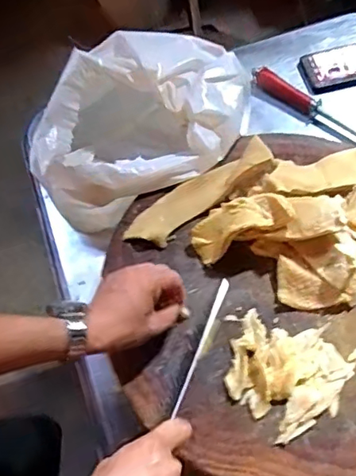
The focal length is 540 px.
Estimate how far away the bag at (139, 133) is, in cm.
79.8
